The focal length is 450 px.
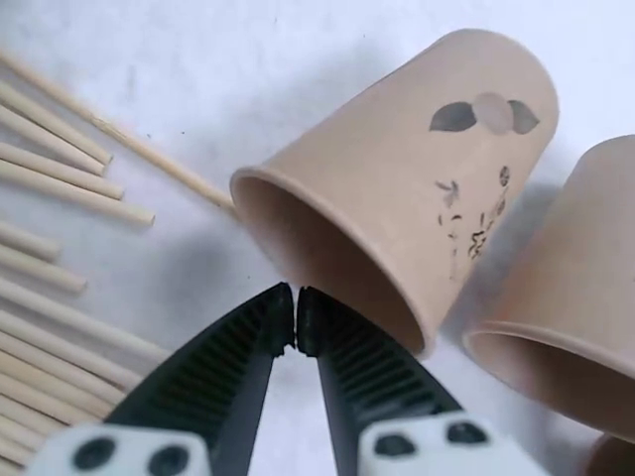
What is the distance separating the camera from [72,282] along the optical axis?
0.514ft

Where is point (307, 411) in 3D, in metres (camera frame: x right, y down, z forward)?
(-0.007, 0.064, 0.167)

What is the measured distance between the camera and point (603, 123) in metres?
0.202

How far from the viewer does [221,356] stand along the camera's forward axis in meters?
0.102

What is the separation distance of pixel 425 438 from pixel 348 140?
73 millimetres

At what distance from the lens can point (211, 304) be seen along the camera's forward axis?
0.540 ft

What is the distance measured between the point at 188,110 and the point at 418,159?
3.91 inches

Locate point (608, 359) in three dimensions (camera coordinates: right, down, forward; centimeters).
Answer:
(6.9, 3.0, 11.0)

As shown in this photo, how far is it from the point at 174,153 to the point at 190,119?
0.015m

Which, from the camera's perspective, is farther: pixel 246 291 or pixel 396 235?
pixel 246 291

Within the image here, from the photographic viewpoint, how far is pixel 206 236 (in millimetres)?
167

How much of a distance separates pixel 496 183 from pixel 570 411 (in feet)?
0.286

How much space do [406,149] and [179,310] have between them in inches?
3.96

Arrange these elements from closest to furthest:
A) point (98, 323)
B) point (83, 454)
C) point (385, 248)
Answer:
point (83, 454), point (385, 248), point (98, 323)

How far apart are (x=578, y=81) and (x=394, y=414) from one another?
0.187m

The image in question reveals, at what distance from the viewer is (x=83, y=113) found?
165 mm

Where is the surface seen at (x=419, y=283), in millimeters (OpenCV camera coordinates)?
(22, 11, 109)

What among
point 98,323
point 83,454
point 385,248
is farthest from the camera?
point 98,323

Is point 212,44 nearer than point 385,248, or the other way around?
point 385,248

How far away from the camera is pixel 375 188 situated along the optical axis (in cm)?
10.7

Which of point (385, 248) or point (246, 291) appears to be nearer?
point (385, 248)

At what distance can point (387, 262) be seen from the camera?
0.335ft

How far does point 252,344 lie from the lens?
4.24 inches
